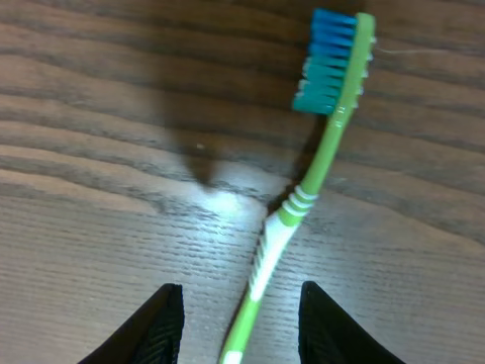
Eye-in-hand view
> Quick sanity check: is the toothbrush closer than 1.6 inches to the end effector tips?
no
